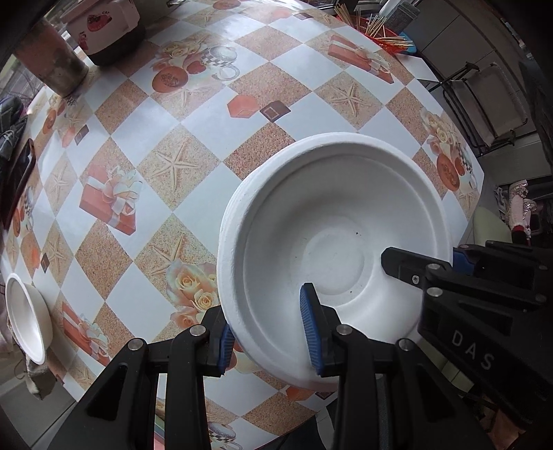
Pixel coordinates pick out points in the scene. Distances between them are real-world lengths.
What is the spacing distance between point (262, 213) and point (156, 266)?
106 mm

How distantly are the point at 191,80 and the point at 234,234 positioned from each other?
176 mm

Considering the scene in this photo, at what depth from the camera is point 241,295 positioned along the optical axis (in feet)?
0.31

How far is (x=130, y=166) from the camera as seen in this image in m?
0.15

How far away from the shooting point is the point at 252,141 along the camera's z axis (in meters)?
0.16

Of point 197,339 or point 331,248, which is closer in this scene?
point 197,339

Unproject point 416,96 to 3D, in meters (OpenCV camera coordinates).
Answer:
(0.179, -0.173, 0.182)

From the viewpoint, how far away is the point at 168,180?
0.15 meters

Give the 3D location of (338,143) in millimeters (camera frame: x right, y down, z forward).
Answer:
(32, -45, 96)

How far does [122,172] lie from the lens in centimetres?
14.9

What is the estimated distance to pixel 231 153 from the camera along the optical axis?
160 millimetres

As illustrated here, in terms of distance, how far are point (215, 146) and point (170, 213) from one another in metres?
0.06

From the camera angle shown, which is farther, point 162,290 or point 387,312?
point 162,290

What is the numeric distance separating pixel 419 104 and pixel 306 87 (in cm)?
15.1

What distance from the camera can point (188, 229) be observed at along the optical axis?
155mm

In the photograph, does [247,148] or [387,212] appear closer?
[387,212]

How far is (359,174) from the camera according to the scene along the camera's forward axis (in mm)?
113

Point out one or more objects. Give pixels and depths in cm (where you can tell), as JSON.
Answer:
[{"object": "table", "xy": [194, 114], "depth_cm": 15.7}, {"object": "patterned container", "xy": [106, 27]}, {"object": "dark phone", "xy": [20, 172]}, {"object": "small white bowl", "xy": [27, 318]}, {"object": "rusty can", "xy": [52, 58]}]
